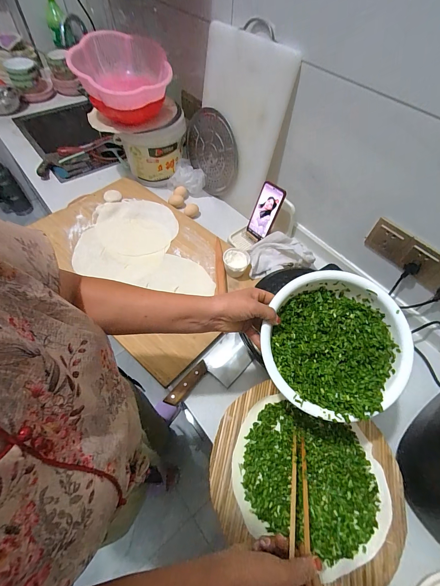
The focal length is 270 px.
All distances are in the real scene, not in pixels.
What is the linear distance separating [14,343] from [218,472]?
0.39 metres

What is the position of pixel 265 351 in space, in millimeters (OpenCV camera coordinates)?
(70, 90, 420)

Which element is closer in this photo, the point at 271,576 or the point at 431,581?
the point at 271,576

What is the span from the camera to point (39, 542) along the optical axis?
0.664 ft

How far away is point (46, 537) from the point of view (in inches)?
8.19

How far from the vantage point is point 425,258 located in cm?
63.4

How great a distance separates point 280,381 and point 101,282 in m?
0.30

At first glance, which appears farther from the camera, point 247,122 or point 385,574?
point 247,122

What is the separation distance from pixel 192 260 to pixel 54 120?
130.0 centimetres

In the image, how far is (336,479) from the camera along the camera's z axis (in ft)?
1.47

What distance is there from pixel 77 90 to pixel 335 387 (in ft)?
5.80

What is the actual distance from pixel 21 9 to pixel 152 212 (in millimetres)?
1454

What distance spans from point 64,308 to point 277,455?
40.7 centimetres

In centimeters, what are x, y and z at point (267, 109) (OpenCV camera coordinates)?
(13.5, -52.5, 78.2)

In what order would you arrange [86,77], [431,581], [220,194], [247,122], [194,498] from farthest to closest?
[194,498] > [220,194] > [247,122] > [86,77] > [431,581]

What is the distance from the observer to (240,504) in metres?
0.43

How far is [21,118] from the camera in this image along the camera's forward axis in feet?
4.64

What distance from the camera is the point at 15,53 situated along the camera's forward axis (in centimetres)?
136.7

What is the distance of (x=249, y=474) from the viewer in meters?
0.45

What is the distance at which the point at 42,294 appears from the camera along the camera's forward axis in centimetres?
27.1

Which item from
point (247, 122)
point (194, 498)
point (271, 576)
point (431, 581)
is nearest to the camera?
point (271, 576)

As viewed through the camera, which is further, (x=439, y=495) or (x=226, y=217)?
(x=226, y=217)

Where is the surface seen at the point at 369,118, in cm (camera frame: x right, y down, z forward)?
(35.0, -40.8, 63.7)
